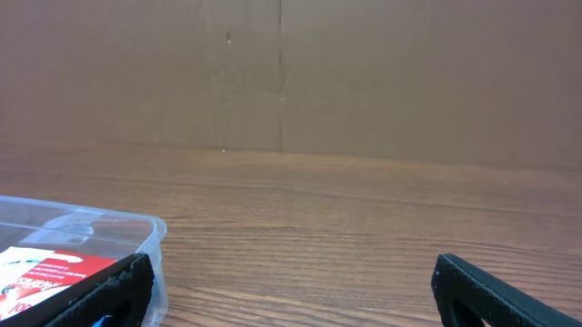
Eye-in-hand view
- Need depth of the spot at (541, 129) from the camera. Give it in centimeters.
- It's roughly 54.6 cm from the lens.
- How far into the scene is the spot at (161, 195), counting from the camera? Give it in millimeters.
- Looks like 484 mm.
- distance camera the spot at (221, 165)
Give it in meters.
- Estimated at 0.583 m.
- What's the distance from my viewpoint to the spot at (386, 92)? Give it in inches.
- It's about 22.0 in away.
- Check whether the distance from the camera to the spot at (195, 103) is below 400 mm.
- no
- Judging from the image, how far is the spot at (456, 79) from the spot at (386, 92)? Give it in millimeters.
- That's roughly 123 mm.
